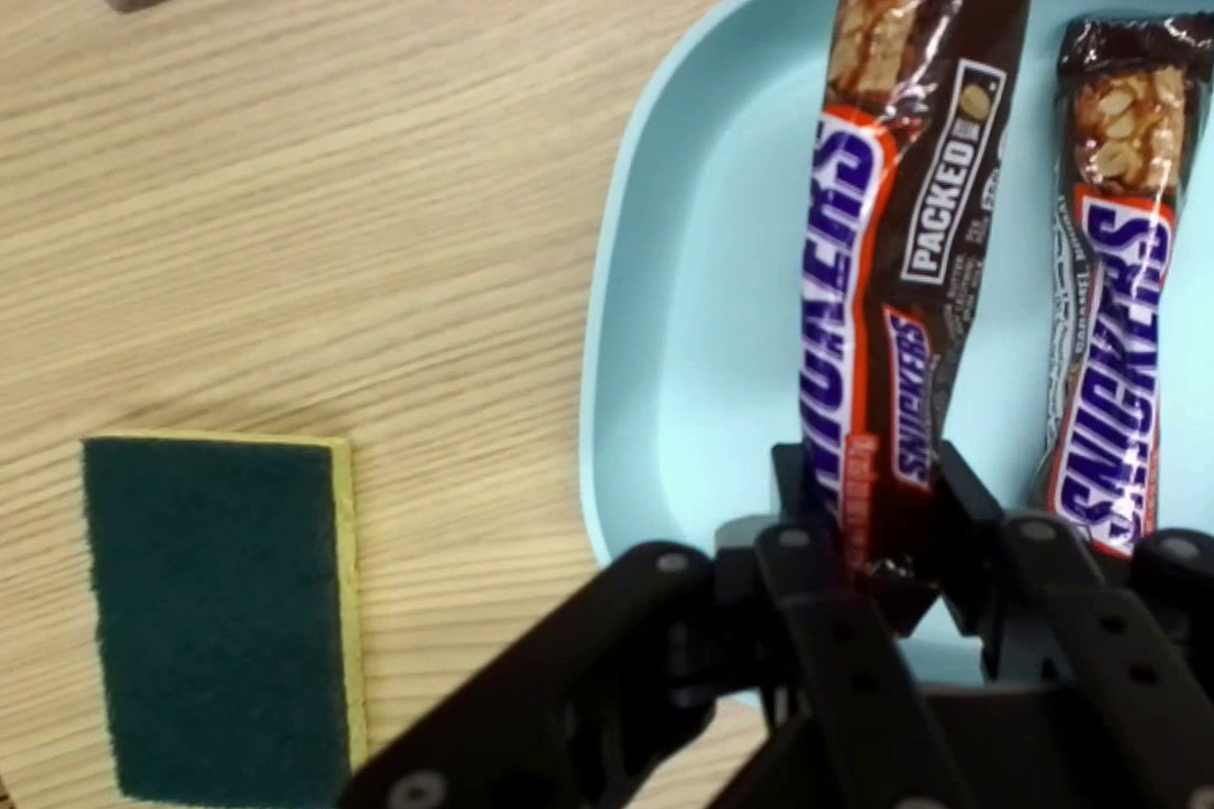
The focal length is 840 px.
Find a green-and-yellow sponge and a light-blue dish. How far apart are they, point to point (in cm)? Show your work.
Green-and-yellow sponge: pixel (221, 625), depth ≈ 23.6 cm
Light-blue dish: pixel (729, 311), depth ≈ 22.6 cm
Gap across the image ≈ 16.6 cm
Depth gap = 23.6 − 22.6 = 1.0 cm
Straight-line distance = √(gap across the image² + depth gap²) = √(16.6² + 1.0²) = 16.6 cm
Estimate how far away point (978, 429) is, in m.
0.225
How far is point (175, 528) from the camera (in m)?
0.233
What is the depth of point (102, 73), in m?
0.229
